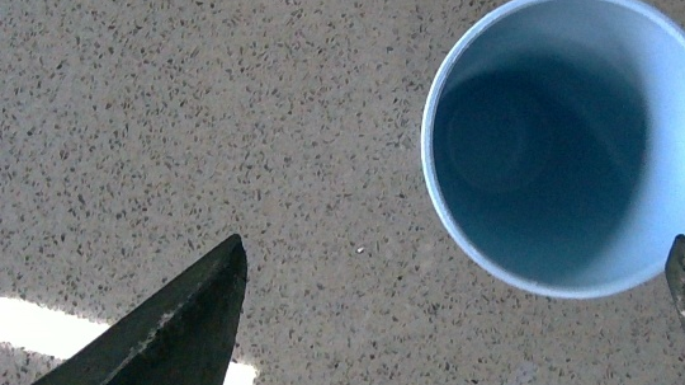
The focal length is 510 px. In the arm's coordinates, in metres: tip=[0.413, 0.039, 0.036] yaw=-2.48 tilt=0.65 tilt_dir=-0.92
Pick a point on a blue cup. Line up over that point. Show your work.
Blue cup: at (539, 183)
Spot straight below the gripper: (419, 230)
Gap right in the picture ≈ 0.052 m
Gap up in the picture ≈ 0.021 m
Picture right, in the arm's axes = (cos(yaw), sin(yaw)) = (cos(-2.48), sin(-2.48)) = (-0.789, -0.614)
Picture up, in the arm's axes = (-sin(yaw), cos(yaw)) = (0.614, -0.789)
Move = gap right × picture right + gap up × picture up = 0.052 × (-0.789, -0.614) + 0.021 × (0.614, -0.789) = (-0.028, -0.048) m
New position = tip + move = (0.413, 0.039) + (-0.028, -0.048) = (0.385, -0.009) m
Length of the move = √((-0.028)² + (-0.048)²) = 0.056 m
Lined up to begin with (within 0.02 m)? 0.056 ≥ 0.02, so no
